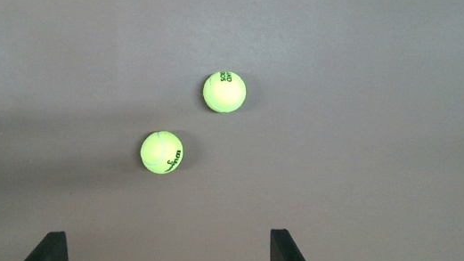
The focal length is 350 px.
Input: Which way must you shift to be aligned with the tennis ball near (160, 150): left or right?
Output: left
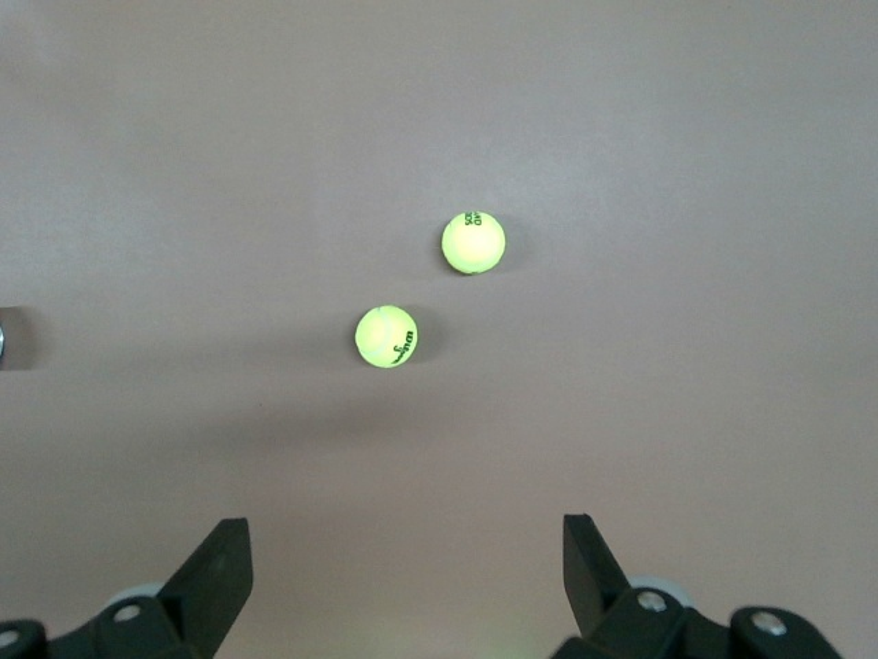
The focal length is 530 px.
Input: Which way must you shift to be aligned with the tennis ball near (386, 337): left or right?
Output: left
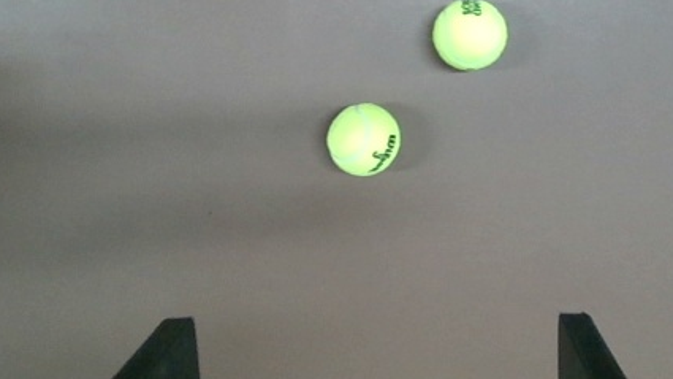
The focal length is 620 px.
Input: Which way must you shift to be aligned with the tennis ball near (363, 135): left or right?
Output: left
